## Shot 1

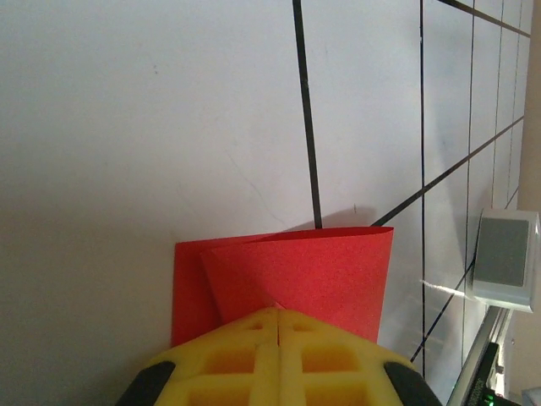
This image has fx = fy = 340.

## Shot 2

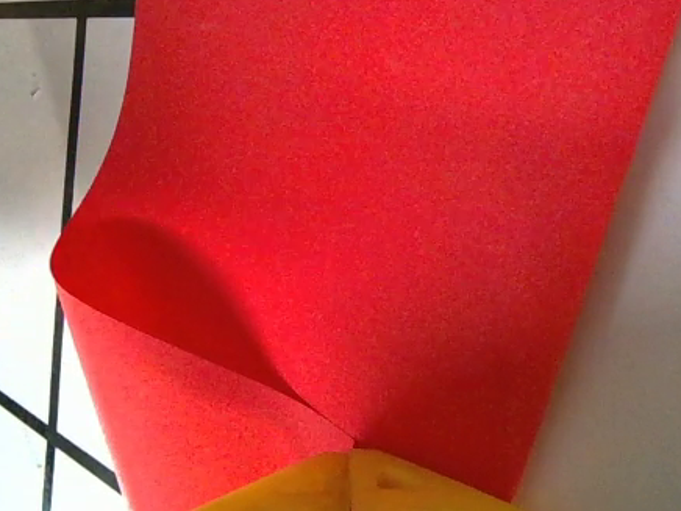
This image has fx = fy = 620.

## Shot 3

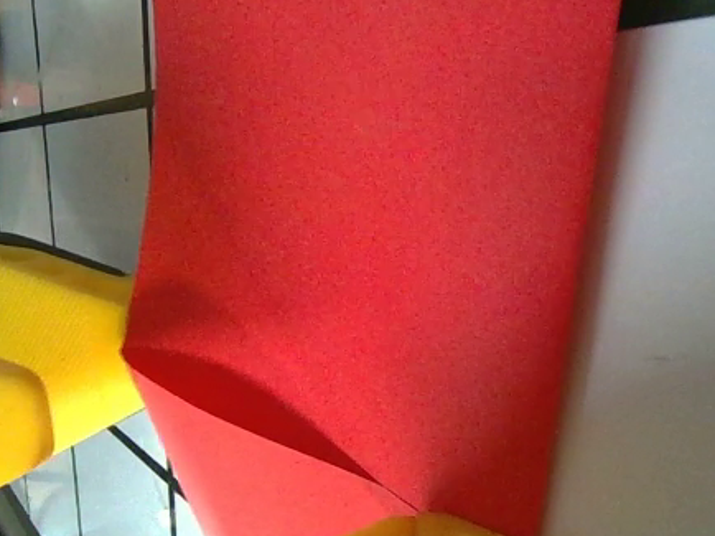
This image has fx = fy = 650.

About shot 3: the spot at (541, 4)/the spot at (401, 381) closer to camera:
The spot at (541, 4).
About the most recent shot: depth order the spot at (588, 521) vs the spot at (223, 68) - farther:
The spot at (223, 68).
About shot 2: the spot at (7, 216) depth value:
0.157 m.
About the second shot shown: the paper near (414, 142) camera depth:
0.086 m.
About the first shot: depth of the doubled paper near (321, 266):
0.105 m.
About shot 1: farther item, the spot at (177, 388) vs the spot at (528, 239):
The spot at (528, 239).
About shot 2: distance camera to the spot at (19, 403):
0.158 m.
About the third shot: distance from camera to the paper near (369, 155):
0.092 m.
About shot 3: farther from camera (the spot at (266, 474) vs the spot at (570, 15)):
The spot at (266, 474).
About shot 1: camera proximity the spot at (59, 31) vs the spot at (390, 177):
The spot at (59, 31).
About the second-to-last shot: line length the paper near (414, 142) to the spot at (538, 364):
0.034 m.
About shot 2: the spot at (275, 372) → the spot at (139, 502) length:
0.049 m.
